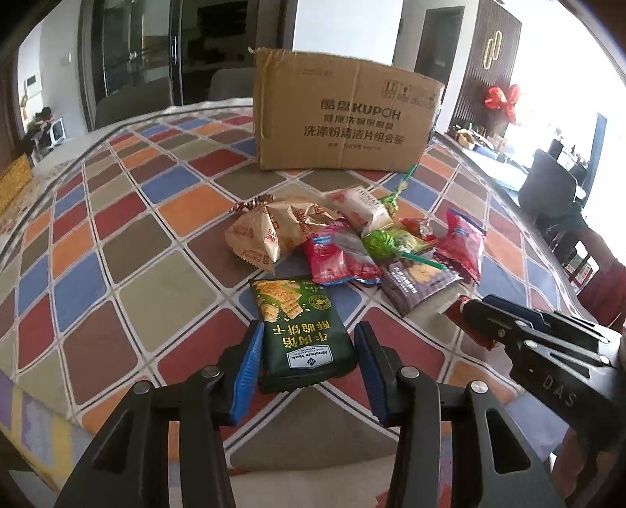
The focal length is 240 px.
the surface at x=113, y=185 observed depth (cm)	25.4
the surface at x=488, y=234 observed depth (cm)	25.8
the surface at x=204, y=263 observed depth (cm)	17.9
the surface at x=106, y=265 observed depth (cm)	16.4
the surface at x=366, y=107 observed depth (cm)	23.9
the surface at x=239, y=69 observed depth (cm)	58.8
